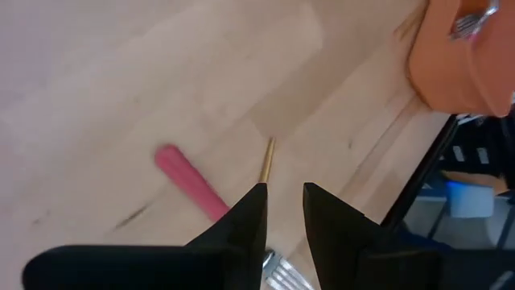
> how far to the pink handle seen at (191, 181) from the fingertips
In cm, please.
11.7 cm
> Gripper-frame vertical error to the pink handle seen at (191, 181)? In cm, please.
down 4.0 cm
